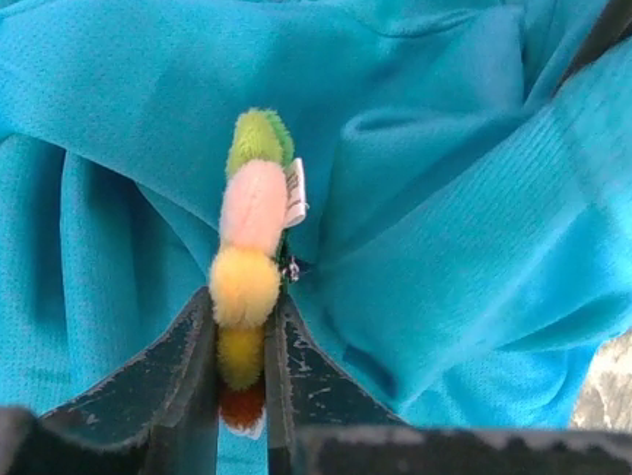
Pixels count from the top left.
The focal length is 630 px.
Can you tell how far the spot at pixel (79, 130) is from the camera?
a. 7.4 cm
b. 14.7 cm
b
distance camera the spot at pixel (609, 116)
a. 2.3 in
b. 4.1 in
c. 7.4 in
b
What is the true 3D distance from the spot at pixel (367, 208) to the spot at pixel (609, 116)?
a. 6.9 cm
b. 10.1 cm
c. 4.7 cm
a
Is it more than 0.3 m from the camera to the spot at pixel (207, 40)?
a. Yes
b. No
b
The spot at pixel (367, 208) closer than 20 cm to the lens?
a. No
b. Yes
b
